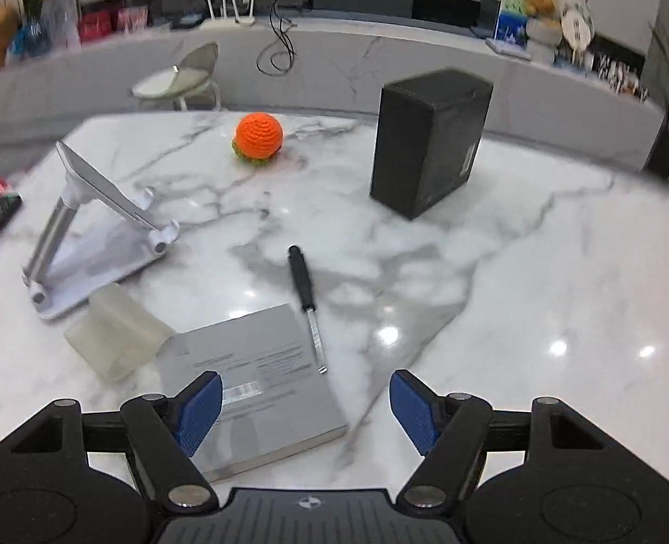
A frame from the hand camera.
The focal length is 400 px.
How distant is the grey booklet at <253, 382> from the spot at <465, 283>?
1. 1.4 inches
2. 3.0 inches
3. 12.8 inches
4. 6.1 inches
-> 4
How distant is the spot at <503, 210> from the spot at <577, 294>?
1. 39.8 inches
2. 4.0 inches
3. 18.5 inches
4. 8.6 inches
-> 2
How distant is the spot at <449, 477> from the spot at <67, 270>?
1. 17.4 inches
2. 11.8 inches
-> 2
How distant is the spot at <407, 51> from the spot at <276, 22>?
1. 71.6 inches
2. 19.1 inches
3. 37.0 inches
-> 2
